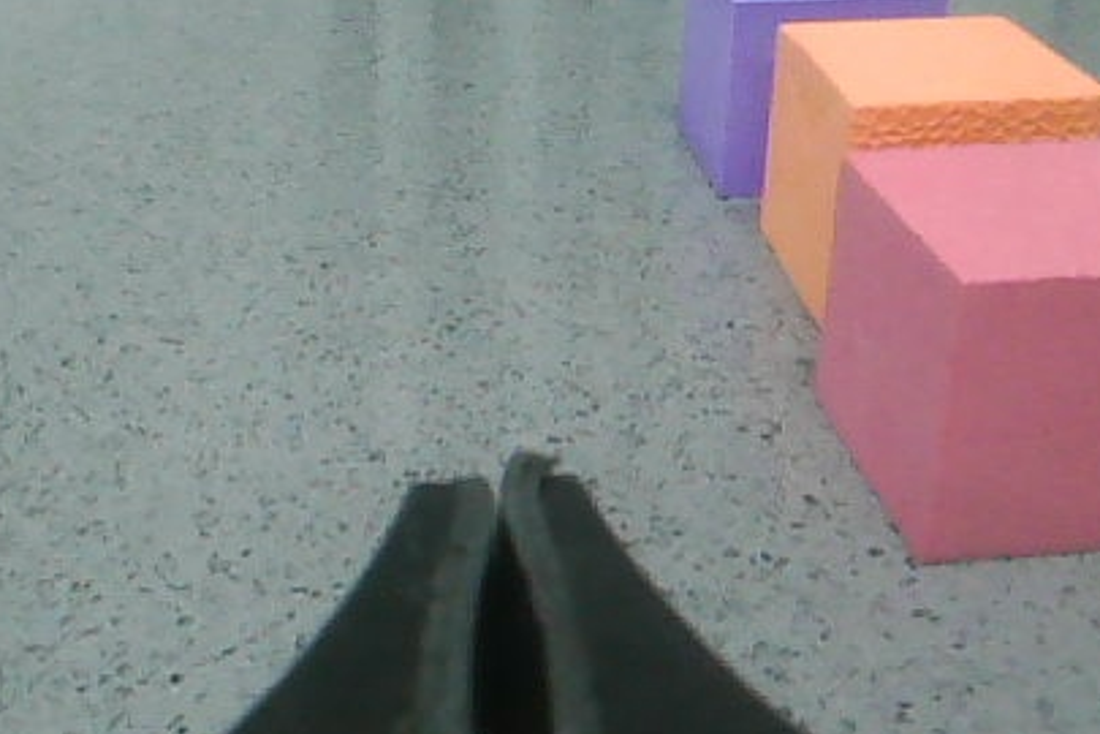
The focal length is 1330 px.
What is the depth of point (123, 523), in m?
0.258
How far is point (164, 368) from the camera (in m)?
0.310
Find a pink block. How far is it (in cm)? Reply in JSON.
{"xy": [1052, 343], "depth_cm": 22.5}
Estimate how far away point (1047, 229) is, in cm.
23.4
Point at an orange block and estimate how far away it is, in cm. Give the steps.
Position in the image: (865, 85)
Endpoints: (764, 196), (1022, 28)
Size in the image = sqrt((1022 - 764)**2 + (196 - 28)**2) = 308 px
True size ~ 7.5 cm
Depth = focal length * true size / size in the image = 1330 * 7.5 / 308 = 32.4 cm
